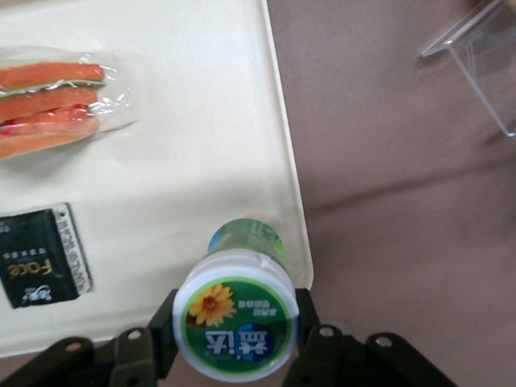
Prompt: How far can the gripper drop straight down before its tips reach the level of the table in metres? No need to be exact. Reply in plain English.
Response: The tips are 0.10 m up.

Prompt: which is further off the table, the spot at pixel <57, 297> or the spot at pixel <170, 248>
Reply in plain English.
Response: The spot at pixel <57, 297> is higher.

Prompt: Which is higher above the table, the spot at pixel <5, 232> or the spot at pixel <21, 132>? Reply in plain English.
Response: It's the spot at pixel <21, 132>.

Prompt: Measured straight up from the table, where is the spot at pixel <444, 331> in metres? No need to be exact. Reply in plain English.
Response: Its height is 0.00 m.

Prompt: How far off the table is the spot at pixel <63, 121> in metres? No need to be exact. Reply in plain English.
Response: It's 0.03 m up.

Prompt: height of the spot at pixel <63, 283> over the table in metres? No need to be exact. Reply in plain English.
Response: Its height is 0.02 m.

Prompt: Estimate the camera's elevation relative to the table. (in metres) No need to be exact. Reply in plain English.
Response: The camera is at 0.24 m.

